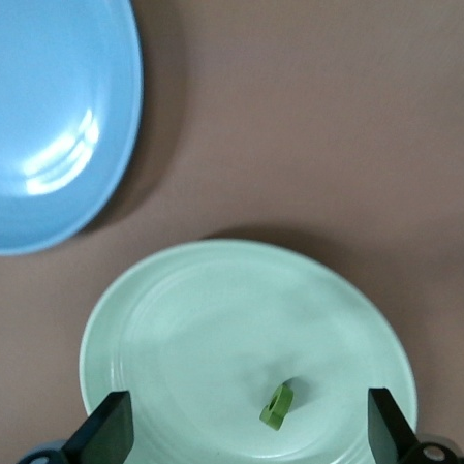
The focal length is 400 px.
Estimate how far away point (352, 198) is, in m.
0.214
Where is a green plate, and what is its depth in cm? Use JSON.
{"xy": [208, 325], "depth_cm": 24.3}
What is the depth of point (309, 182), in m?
0.215
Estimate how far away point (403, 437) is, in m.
0.114
